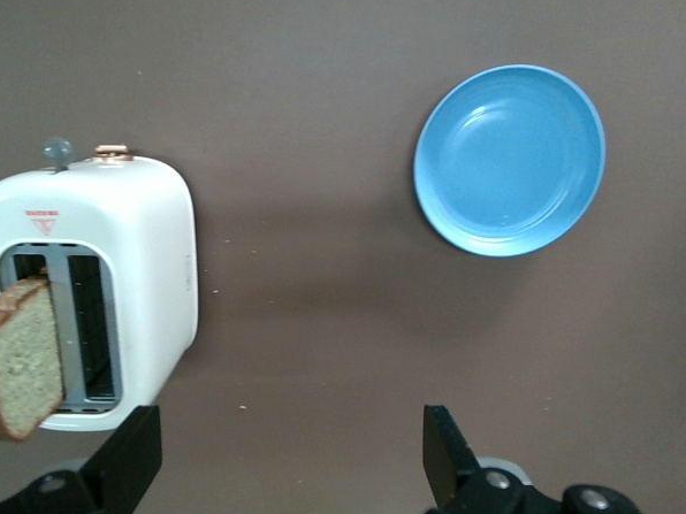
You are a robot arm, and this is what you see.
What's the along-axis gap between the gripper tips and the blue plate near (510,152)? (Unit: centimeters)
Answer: approx. 32.8 centimeters
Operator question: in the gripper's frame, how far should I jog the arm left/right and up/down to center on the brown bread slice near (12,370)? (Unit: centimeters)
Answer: left: 20.6 centimeters; down: 3.8 centimeters
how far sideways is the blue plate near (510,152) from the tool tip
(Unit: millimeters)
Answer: right: 213 millimeters
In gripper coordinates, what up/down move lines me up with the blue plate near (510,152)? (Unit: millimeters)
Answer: up: 135 millimeters
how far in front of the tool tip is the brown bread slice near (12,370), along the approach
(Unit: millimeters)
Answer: approx. 141 millimeters
